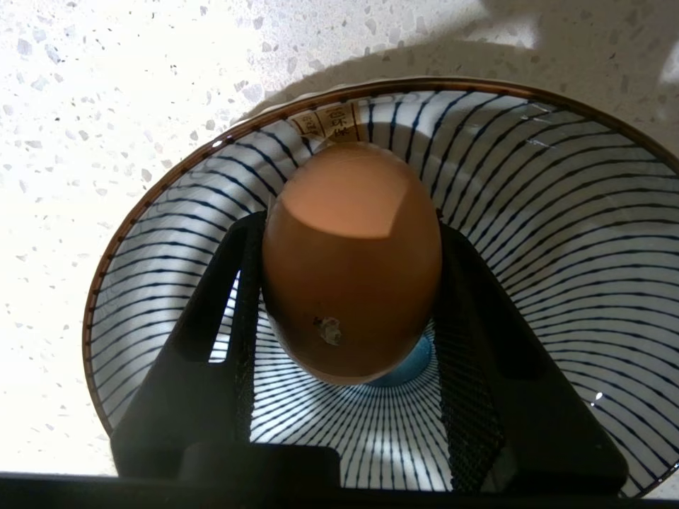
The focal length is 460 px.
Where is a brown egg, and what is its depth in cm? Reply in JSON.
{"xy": [352, 262], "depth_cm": 9.3}
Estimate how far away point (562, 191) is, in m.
0.125
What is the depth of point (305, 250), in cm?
9.6
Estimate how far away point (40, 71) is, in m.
0.123
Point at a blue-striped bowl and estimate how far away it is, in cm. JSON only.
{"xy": [590, 248], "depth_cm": 13.2}
